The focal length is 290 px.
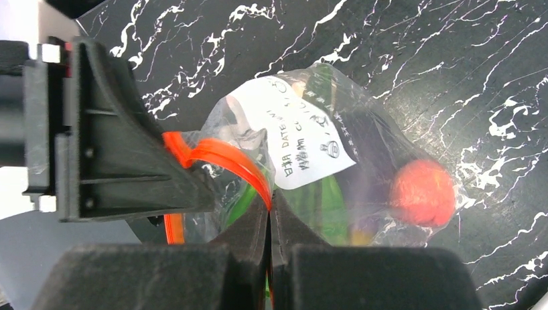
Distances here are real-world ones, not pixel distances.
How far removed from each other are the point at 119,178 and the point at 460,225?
0.340 m

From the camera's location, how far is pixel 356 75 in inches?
13.71

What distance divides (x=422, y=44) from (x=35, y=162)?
362 mm

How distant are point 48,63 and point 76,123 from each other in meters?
0.034

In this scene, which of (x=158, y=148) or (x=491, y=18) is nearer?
(x=158, y=148)

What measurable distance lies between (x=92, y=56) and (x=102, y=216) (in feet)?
0.289

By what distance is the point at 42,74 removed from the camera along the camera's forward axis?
14.8 centimetres

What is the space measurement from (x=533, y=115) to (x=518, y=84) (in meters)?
0.035

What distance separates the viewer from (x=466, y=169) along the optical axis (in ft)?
1.033

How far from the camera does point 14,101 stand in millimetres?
157

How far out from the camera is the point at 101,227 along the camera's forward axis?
50.1 cm

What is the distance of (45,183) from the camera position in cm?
15.5

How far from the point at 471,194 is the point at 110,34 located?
0.562 meters

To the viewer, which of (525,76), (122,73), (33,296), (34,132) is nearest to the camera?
(34,132)

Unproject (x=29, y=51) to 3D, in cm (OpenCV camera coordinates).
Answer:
(-13.0, -5.5, 15.3)

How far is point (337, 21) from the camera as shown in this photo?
35.2cm

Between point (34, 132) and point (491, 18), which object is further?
point (491, 18)

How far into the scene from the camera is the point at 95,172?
17.0cm

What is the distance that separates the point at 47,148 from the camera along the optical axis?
0.154 metres

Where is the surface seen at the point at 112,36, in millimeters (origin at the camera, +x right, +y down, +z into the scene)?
(-265, -194, 472)

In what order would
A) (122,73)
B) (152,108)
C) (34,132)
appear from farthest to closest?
(152,108) → (122,73) → (34,132)

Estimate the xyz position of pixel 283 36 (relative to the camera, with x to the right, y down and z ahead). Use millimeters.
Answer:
(13, -153, 376)
